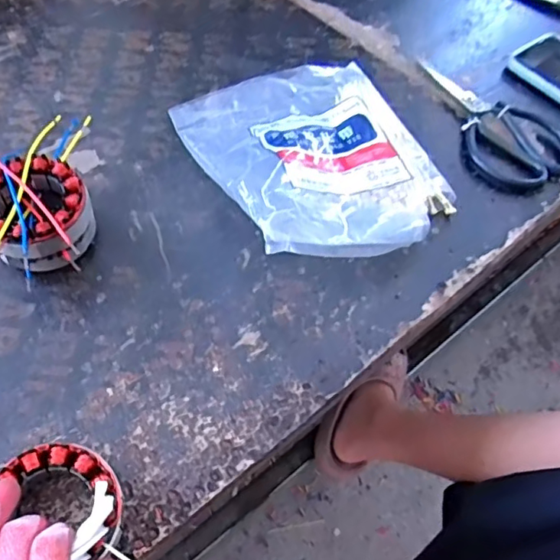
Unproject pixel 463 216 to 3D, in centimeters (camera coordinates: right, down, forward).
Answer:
(16.0, -5.3, 52.6)

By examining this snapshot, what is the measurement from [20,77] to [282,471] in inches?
23.59

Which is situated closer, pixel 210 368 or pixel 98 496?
pixel 98 496

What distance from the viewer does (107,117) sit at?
55.8 centimetres

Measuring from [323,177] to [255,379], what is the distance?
19.2 centimetres

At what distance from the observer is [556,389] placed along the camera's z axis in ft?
3.45

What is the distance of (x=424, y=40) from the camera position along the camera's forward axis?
26.58 inches

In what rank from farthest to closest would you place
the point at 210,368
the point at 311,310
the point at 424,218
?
the point at 424,218 > the point at 311,310 > the point at 210,368

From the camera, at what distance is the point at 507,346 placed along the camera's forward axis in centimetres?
109.9

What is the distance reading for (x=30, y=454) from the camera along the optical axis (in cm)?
32.6

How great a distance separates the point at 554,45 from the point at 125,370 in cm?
62.0

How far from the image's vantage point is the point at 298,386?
410 millimetres

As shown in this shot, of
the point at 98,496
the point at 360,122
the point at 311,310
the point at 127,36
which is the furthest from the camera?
the point at 127,36

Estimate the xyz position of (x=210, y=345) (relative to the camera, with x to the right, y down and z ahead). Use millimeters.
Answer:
(-56, 53, 423)

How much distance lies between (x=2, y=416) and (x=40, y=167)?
0.659ft

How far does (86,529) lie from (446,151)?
47.9 centimetres

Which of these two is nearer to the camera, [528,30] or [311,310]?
[311,310]

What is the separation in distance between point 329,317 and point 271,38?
0.36 m

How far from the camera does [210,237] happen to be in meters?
0.49

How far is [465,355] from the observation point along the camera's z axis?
1.08 metres

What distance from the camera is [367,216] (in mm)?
481

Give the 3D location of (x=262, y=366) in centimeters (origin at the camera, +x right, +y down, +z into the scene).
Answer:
(-1.5, 6.8, 41.8)

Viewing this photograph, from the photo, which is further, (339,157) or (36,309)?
(339,157)
